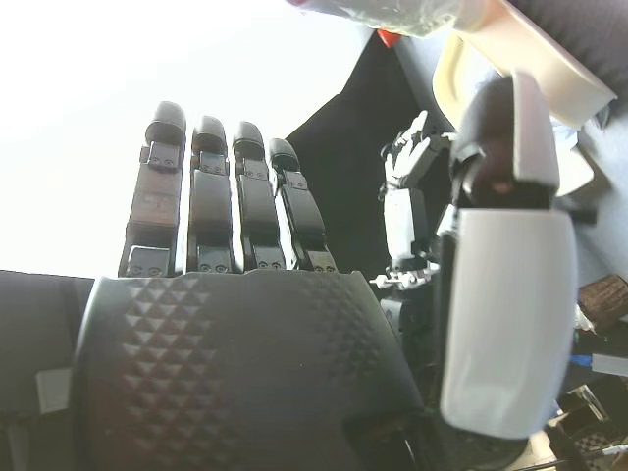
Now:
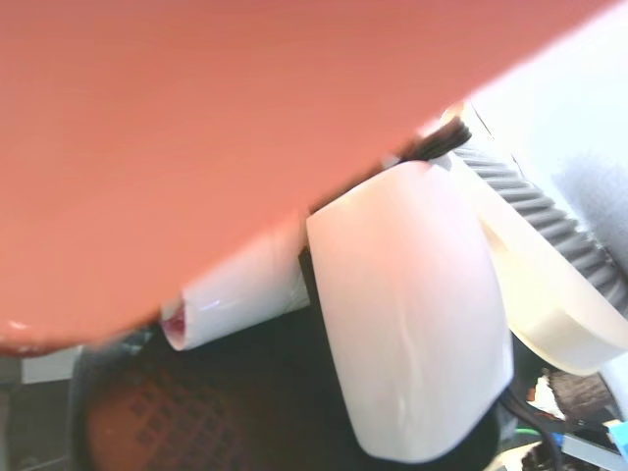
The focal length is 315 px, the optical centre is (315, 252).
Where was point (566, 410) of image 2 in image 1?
[594, 318]
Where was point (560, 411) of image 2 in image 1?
[589, 320]
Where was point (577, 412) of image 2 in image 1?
[605, 319]
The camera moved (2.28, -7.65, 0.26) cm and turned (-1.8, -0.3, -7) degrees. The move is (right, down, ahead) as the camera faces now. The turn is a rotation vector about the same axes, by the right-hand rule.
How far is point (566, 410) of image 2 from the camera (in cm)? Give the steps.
In image 1: (594, 318)
Lens distortion: too large to triangulate
Depth ≈ 33.3 cm
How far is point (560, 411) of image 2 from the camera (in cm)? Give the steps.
In image 1: (589, 320)
Lens distortion: too large to triangulate
Depth ≈ 33.5 cm
